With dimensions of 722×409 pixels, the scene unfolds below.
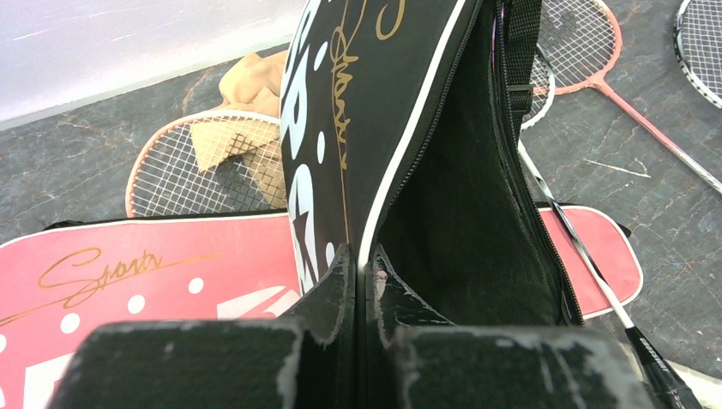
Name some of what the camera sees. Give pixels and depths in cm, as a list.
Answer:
- limp black cover (341, 102): 16.7 cm

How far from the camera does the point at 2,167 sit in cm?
46.5

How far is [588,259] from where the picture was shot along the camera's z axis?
1.077ft

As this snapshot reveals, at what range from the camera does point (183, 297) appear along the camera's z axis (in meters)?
0.352

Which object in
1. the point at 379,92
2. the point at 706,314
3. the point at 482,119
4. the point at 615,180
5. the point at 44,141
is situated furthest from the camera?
the point at 44,141

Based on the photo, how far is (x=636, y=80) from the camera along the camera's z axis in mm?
431

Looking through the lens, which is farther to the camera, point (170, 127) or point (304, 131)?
point (170, 127)

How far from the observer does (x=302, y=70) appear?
222mm

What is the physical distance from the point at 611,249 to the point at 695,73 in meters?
0.269

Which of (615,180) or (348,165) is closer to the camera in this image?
(348,165)

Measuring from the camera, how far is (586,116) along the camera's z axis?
42.0 centimetres

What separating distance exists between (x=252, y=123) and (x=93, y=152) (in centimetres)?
22.5

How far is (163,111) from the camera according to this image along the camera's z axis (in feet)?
1.559

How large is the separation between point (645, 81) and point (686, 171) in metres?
0.120

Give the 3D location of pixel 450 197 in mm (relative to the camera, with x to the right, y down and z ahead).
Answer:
(56, -4, 231)

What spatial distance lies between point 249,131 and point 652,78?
473 millimetres

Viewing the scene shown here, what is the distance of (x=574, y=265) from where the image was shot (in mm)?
333

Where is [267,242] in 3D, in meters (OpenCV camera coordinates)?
(-0.088, 0.036, 0.355)
